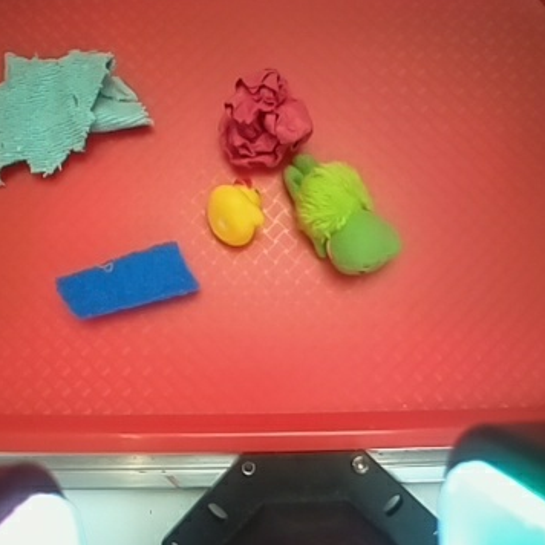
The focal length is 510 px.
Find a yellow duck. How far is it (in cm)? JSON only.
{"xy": [234, 215], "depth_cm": 26.7}
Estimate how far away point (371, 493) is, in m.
0.261
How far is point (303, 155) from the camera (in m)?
0.275
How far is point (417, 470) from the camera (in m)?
0.282
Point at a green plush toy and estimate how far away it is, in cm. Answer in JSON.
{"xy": [340, 219], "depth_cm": 25.9}
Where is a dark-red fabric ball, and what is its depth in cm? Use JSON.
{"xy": [264, 120], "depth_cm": 26.3}
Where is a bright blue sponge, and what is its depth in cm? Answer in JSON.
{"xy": [126, 280], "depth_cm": 26.8}
